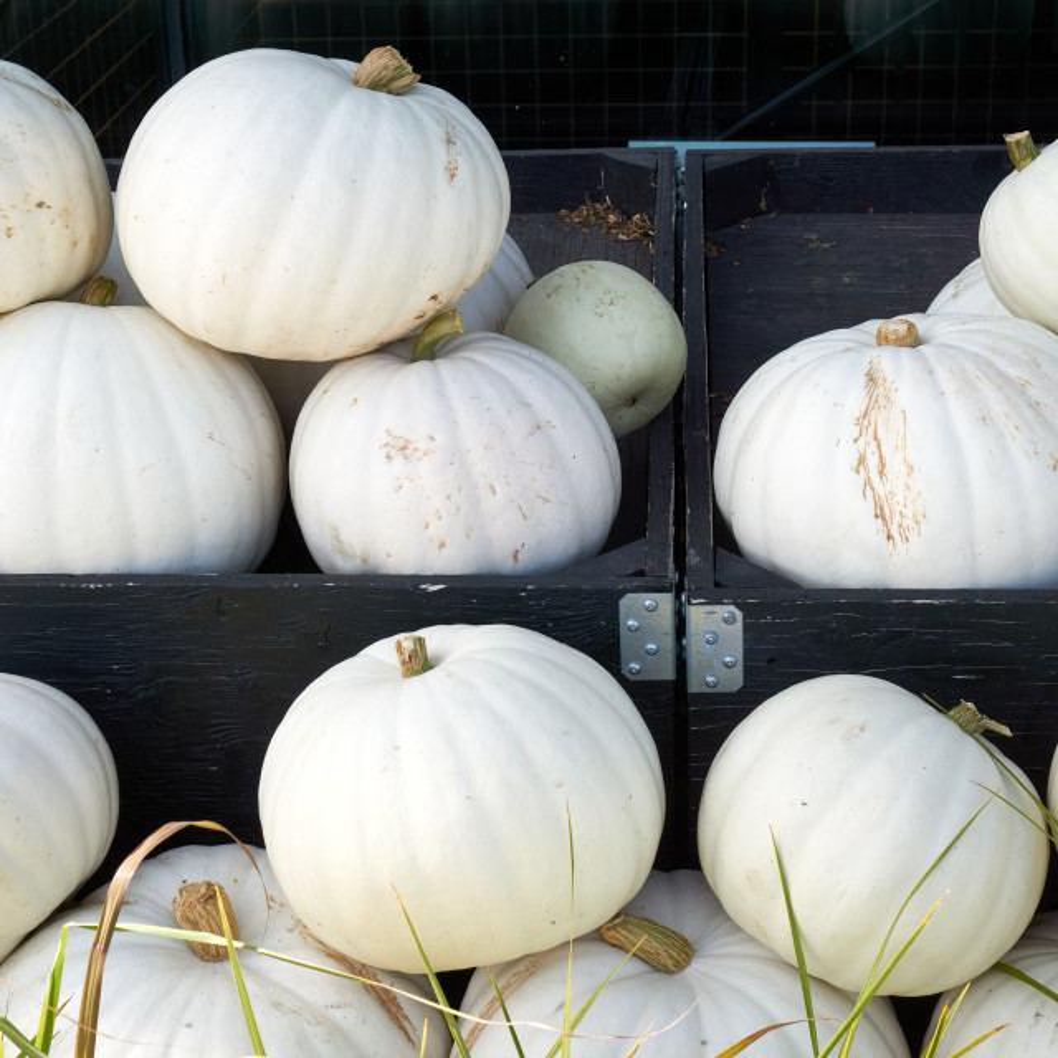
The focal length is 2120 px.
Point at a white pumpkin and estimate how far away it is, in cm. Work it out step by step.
Position in the image: (462, 797)
Endpoints: (263, 827), (660, 767)
Span in pixels = √((660 − 263)² + (827 − 767)²) = 402 px
Real span ≈ 28.2 cm
Depth = focal length × real span / span in pixels = 2120 × 28.2 / 402 = 148.7 cm
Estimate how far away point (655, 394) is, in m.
2.03
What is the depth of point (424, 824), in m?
1.46
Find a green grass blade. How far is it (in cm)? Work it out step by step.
Position in the image: (797, 949)
Endpoints: (772, 830), (817, 1055)
Span in pixels = √((817 − 772)² + (1055 − 830)²) = 229 px
Real span ≈ 14.3 cm
Depth = focal length × real span / span in pixels = 2120 × 14.3 / 229 = 132.4 cm
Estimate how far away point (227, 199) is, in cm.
169.3
